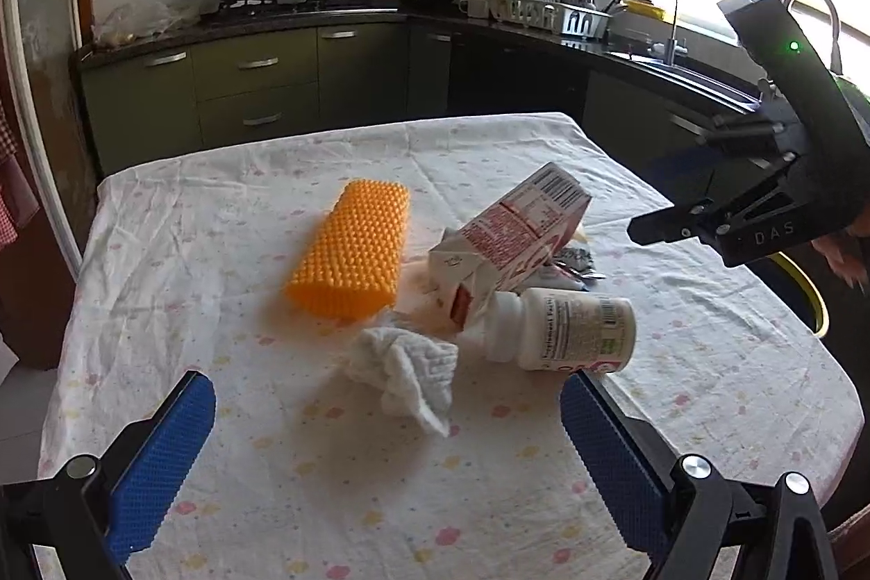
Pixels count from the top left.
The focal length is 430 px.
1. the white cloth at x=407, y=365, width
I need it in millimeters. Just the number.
54
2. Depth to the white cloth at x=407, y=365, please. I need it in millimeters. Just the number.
189
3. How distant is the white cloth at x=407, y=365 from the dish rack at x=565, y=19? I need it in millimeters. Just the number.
1432
